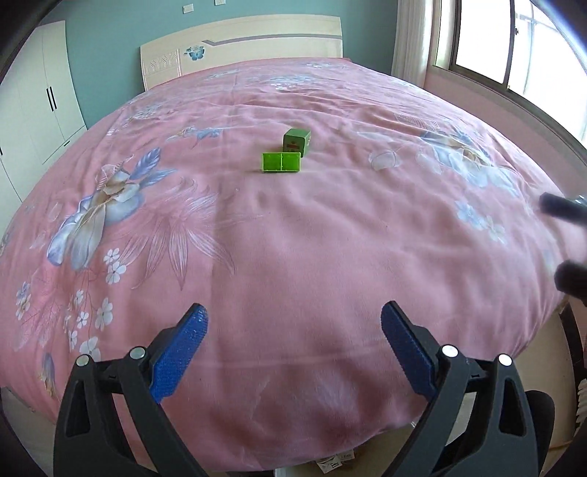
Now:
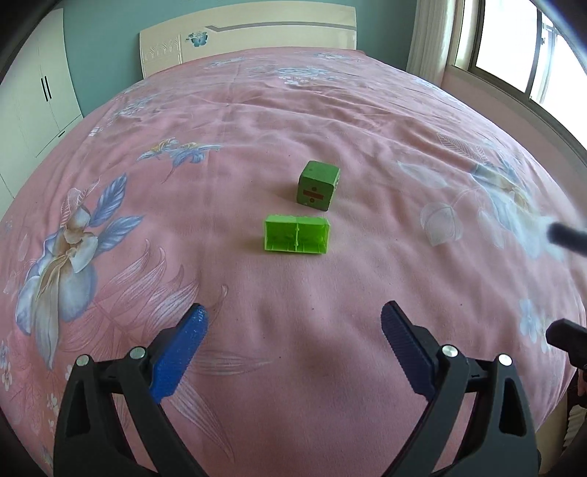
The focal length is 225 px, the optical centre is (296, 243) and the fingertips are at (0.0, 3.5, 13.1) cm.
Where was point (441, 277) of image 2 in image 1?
[381, 183]
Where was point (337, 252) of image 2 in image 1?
[308, 172]
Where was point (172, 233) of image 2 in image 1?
[200, 173]
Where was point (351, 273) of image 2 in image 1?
[316, 180]
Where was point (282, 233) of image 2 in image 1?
[272, 160]
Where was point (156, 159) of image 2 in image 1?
[182, 138]
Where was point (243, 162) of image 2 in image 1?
[247, 135]
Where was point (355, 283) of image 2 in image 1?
[318, 184]
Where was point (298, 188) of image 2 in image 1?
[283, 144]
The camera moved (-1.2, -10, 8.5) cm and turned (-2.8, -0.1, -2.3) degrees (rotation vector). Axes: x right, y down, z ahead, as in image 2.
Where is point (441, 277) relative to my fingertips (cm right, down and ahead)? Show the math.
Match in image 1: (381, 183)
Lens distortion: too large to triangulate
Depth ≈ 14.3 cm
Right of the camera ≈ 11.0 cm
Down from the camera ≈ 2.5 cm
From the fingertips = (right, down, depth) - fingertips = (11.0, 2.5, 14.3) - (0.0, 3.5, 13.1) = (11.0, -1.0, 1.2) cm
Between the fingers? no
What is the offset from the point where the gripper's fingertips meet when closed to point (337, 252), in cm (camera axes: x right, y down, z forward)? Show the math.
Match in image 1: (308, 172)
Lens distortion: small
Without the rotation = (308, 172) rotated by (2.8, 0.1, 2.3) degrees = (312, 160)
Disparity in y = 160 - 252 = -92 px
Pixels from centre = 160 - 243 = -83 px
Depth = (focal length × move down - pixels from centre × move ahead) / disparity = (225 × (-10) - (-83) × 8.5) / (-92) = (-2250 - (-705.5)) / (-92) = -1544.5 / (-92) = 16.8 cm
Right of the camera = (x - centre x) × depth / focal length = (337 - 296) × 16.8 / 225 = 3.1 cm
Down from the camera = (y - centre y) × depth / focal length = (252 - 243) × 16.8 / 225 = 0.7 cm
From the fingertips = (right, down, depth) - fingertips = (3.1, 0.7, 16.8) - (0.0, 3.5, 13.1) = (3.1, -2.8, 3.7) cm
Between the fingers? no
